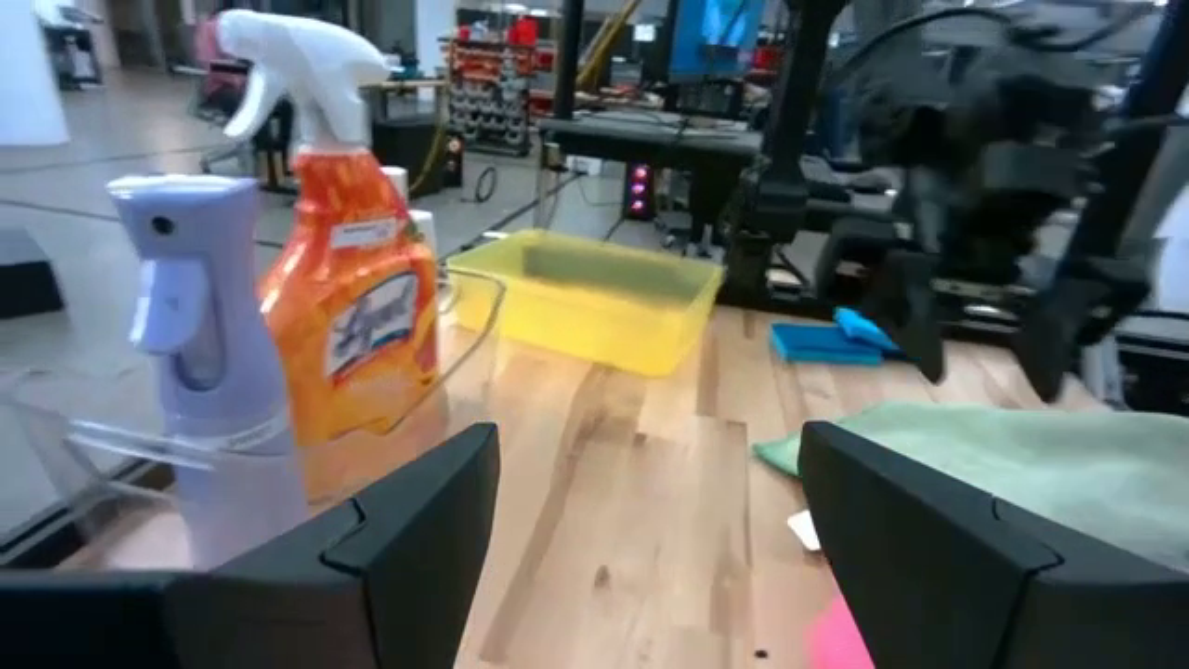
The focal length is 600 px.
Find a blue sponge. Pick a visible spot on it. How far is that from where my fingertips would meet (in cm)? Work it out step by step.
Where the fingertips would meet: pixel (655, 445), depth ≈ 11.0 cm
Blue sponge: pixel (803, 342), depth ≈ 64.1 cm
Ahead = object depth - fingertip depth = 64.1 - 11.0 = 53.1 cm
Right of the fingertips ≈ 20.7 cm
Down from the fingertips ≈ -1.6 cm
Straight-line distance = √(ahead² + right² + down²) = √(53.1² + 20.7² + (-1.6)²) = 57.0 cm
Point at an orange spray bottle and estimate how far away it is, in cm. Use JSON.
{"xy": [348, 290], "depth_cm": 33.4}
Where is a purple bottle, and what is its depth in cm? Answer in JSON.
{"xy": [188, 214], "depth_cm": 22.9}
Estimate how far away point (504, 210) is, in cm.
464.6
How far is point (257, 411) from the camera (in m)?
0.278
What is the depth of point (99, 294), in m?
2.629
